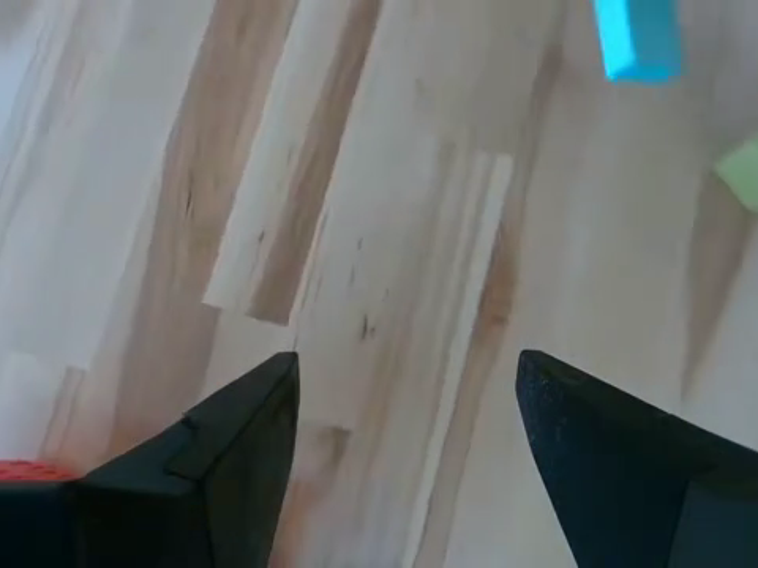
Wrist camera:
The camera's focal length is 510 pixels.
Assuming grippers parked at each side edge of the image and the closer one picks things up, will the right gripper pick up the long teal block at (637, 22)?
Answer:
yes
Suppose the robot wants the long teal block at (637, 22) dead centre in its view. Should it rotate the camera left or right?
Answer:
right
